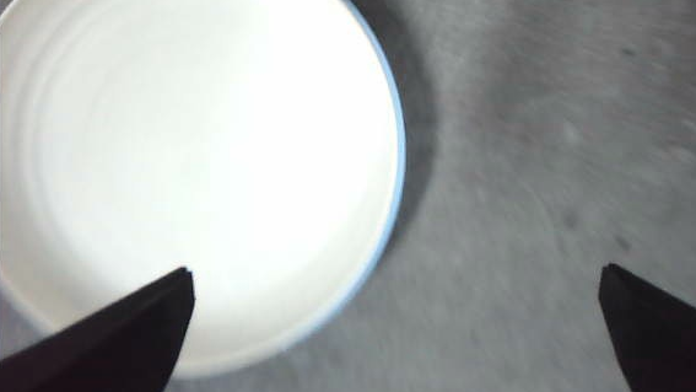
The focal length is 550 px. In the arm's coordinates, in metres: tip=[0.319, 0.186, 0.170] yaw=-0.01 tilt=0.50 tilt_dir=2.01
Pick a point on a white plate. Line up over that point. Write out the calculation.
White plate: pixel (190, 139)
Where the gripper would land: (463, 237)
Error right in the picture: about -0.130 m
Error up in the picture: about 0.045 m
Picture right, in the arm's axes = (cos(yaw), sin(yaw)) = (cos(-0.01), sin(-0.01)) = (1.000, -0.010)
Picture up, in the arm's axes = (-sin(yaw), cos(yaw)) = (0.010, 1.000)
Move = error right * picture right + error up * picture up = -0.130 * (1.000, -0.010) + 0.045 * (0.010, 1.000) = (-0.130, 0.046) m
Goal = tip + move = (0.319, 0.186) + (-0.130, 0.046) = (0.189, 0.232) m
Length of the move = sqrt((-0.130)^2 + 0.046^2) = 0.138 m
Lined up to begin with (within 0.02 m)? 0.138 >= 0.02, so no
